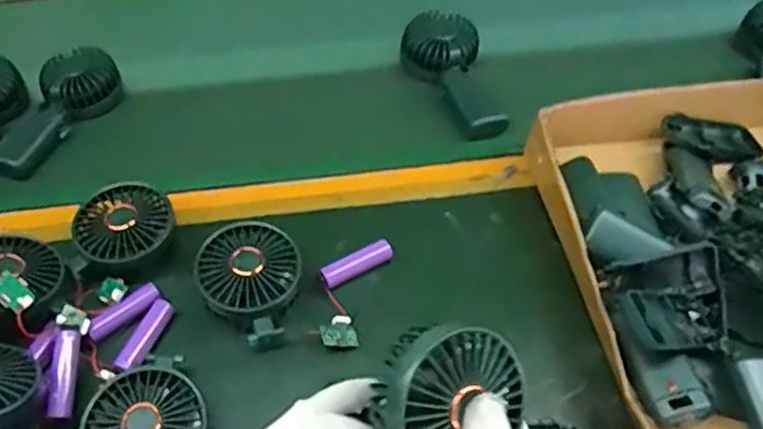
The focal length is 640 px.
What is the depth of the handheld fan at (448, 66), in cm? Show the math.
Edge pixels: (426, 10), (472, 140)
Physical span ≈ 15.2 cm
Span in pixels = √((472 − 426)² + (140 − 10)²) = 138 px
Distance from the camera = focal length × physical span ÷ span in pixels = 640 × 15.2 ÷ 138 = 70.5 cm
